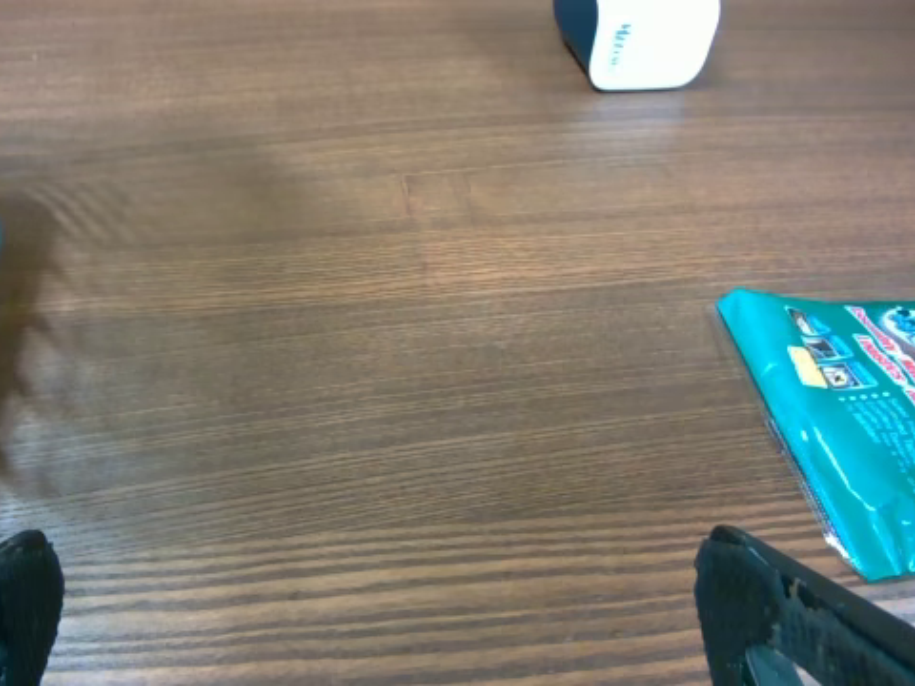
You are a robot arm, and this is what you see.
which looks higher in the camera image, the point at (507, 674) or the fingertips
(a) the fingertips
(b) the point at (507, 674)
a
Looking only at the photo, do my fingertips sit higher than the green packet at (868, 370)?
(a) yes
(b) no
b
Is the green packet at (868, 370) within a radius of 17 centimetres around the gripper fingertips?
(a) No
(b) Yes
a
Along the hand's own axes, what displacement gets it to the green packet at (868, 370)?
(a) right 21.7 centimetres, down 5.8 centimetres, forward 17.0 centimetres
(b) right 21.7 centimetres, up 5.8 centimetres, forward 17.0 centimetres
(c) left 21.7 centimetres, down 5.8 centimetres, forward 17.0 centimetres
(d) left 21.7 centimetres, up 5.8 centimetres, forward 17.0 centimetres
a
